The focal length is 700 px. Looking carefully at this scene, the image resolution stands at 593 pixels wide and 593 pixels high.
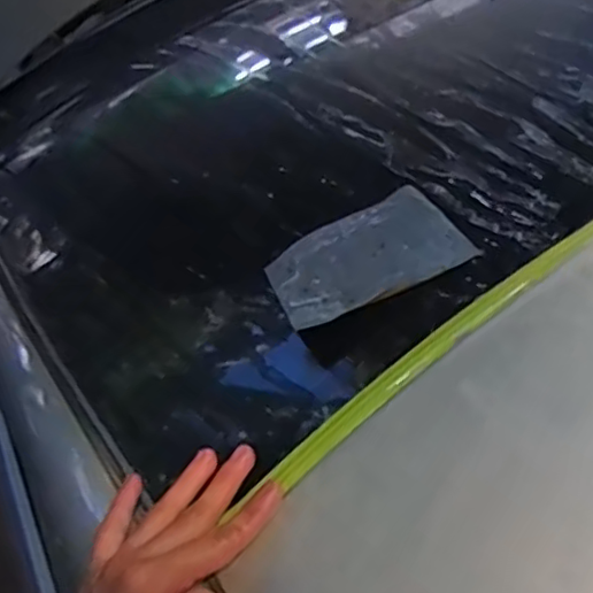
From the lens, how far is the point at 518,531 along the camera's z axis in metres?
0.364

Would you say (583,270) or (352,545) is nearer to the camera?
(352,545)

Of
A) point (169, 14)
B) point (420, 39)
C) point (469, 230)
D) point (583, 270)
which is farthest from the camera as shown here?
point (169, 14)

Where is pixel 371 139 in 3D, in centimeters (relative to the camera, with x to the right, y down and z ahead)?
(7.1, -14.5, 63.2)

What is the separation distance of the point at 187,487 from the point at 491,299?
0.224 m

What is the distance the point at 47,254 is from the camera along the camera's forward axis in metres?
1.294

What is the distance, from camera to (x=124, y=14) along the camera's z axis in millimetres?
1190

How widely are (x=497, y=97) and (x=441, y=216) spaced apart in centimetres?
16.9

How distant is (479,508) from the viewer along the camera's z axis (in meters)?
0.374

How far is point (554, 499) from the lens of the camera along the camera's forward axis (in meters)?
0.364

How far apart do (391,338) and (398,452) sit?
0.085 m

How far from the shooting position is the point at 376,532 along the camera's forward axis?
383mm

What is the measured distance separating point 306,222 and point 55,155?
977mm

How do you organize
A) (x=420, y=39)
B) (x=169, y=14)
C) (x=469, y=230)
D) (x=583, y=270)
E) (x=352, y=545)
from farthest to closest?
1. (x=169, y=14)
2. (x=420, y=39)
3. (x=469, y=230)
4. (x=583, y=270)
5. (x=352, y=545)

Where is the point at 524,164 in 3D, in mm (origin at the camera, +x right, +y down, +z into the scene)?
(181, -104, 530)

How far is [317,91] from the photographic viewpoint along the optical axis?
2.481ft

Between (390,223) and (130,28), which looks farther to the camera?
(130,28)

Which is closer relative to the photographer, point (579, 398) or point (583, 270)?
point (579, 398)

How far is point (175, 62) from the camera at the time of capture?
1.113m

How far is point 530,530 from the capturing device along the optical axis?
0.362 metres

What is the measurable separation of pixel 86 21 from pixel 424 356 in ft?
3.312

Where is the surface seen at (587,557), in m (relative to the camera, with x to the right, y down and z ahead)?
(0.149, 0.133, 0.347)

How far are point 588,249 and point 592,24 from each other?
0.340 meters
